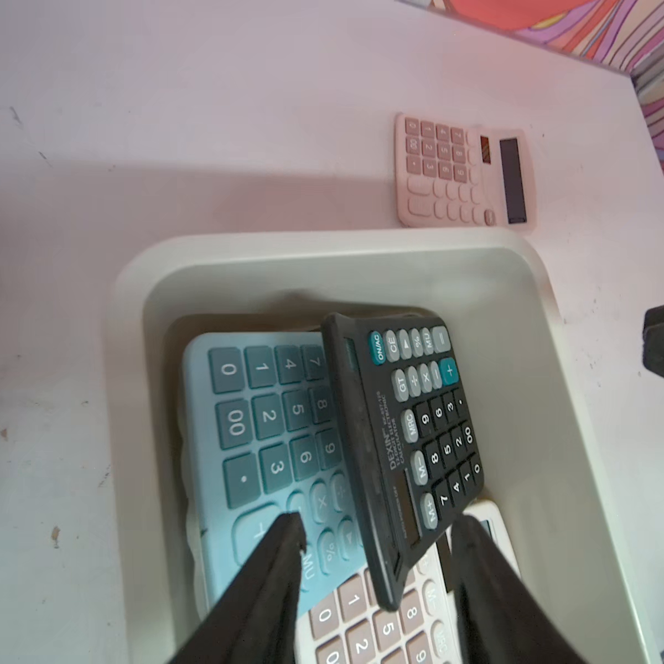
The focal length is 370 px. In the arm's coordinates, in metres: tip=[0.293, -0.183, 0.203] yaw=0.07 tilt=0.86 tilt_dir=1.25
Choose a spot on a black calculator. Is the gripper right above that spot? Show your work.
Black calculator: at (410, 450)
Spot straight below the gripper: (296, 499)
Error right in the image: about 0.060 m
Error up in the image: about 0.020 m
Image right, in the arm's axes = (cos(yaw), sin(yaw)) = (cos(0.07), sin(0.07)) = (0.998, 0.070)
Image up, in the arm's axes = (-sin(yaw), cos(yaw)) = (-0.070, 0.998)
Move = error right * image right + error up * image up = 0.060 * (0.998, 0.070) + 0.020 * (-0.070, 0.998) = (0.058, 0.024) m
New position = tip + move = (0.293, -0.183) + (0.058, 0.024) = (0.351, -0.159) m
Distance to move = sqrt(0.058^2 + 0.024^2) = 0.063 m
Lined up (within 0.02 m)? 0.063 >= 0.02, so no
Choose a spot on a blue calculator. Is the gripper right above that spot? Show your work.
Blue calculator: at (263, 448)
Spot straight below the gripper: (296, 499)
Error right in the image: about -0.018 m
Error up in the image: about 0.020 m
Image right, in the arm's axes = (cos(yaw), sin(yaw)) = (cos(0.07), sin(0.07)) = (0.998, 0.070)
Image up, in the arm's axes = (-sin(yaw), cos(yaw)) = (-0.070, 0.998)
Move = error right * image right + error up * image up = -0.018 * (0.998, 0.070) + 0.020 * (-0.070, 0.998) = (-0.019, 0.019) m
New position = tip + move = (0.293, -0.183) + (-0.019, 0.019) = (0.274, -0.164) m
Distance to move = sqrt((-0.019)^2 + 0.019^2) = 0.027 m
Lined up (within 0.02 m)? 0.027 >= 0.02, so no
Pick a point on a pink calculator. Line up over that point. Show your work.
Pink calculator: at (462, 169)
Spot straight below the gripper: (296, 499)
Error right in the image: about 0.170 m
Error up in the image: about 0.278 m
Image right, in the arm's axes = (cos(yaw), sin(yaw)) = (cos(0.07), sin(0.07)) = (0.998, 0.070)
Image up, in the arm's axes = (-sin(yaw), cos(yaw)) = (-0.070, 0.998)
Move = error right * image right + error up * image up = 0.170 * (0.998, 0.070) + 0.278 * (-0.070, 0.998) = (0.150, 0.289) m
New position = tip + move = (0.293, -0.183) + (0.150, 0.289) = (0.443, 0.106) m
Distance to move = sqrt(0.150^2 + 0.289^2) = 0.326 m
Lined up before the move (within 0.02 m)? 0.326 >= 0.02, so no
